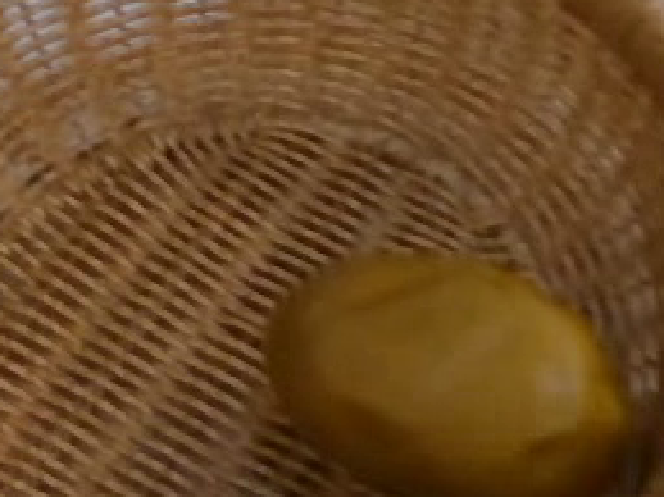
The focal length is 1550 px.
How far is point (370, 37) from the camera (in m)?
0.45
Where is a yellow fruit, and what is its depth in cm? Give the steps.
Position in the image: (465, 393)
Endpoints: (276, 322), (623, 438)
Apparent size = √((623 − 276)² + (438 − 322)²) = 366 px
True size ≈ 8.5 cm
Distance from the camera = focal length × true size ÷ apparent size = 1550 × 8.5 ÷ 366 = 36.0 cm
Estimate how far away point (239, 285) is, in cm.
43.1
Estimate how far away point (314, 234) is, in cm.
43.7
